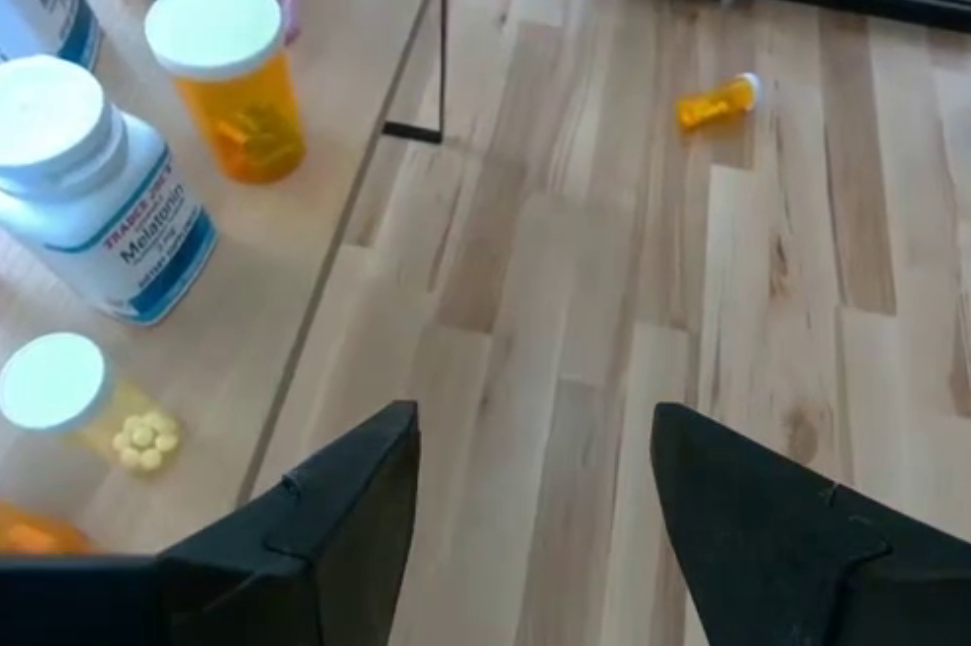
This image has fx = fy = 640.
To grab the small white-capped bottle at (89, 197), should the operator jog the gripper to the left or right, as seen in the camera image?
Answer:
left
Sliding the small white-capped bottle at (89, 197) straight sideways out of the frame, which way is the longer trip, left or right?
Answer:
right
